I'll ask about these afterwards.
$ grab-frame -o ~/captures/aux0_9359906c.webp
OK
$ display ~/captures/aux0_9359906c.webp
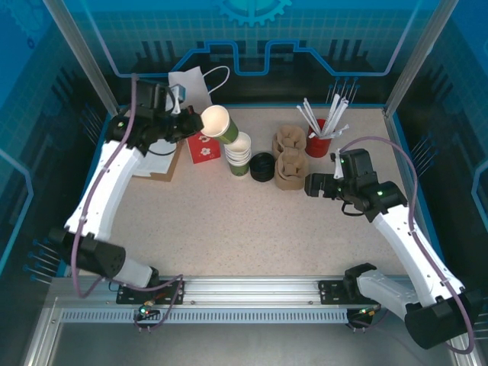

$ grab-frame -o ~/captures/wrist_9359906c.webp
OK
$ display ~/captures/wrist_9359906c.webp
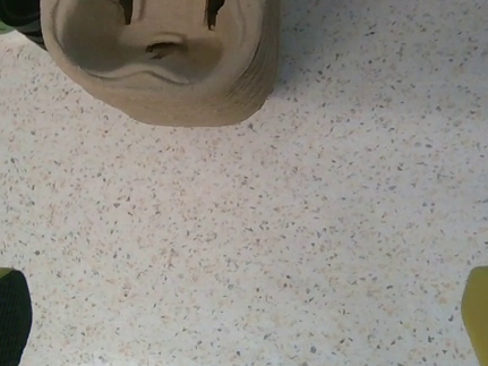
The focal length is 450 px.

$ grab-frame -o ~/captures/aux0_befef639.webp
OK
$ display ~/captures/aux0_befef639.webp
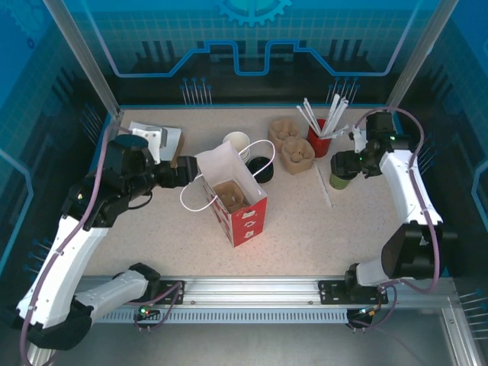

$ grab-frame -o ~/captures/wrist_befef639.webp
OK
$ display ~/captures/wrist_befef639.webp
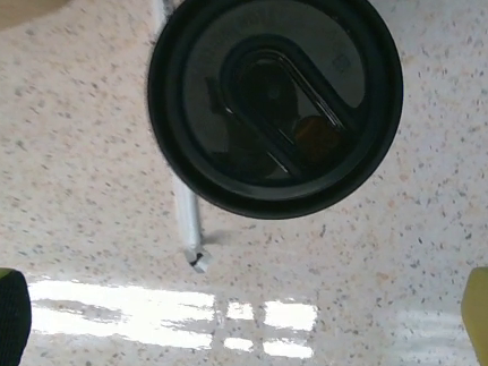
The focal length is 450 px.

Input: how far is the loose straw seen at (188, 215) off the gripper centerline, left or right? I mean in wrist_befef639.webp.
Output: left 3.0 centimeters
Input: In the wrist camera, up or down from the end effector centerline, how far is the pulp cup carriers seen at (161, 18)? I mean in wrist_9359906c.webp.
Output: up 1.6 centimeters
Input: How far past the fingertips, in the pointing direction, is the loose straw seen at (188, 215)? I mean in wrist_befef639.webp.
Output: 14.6 centimeters
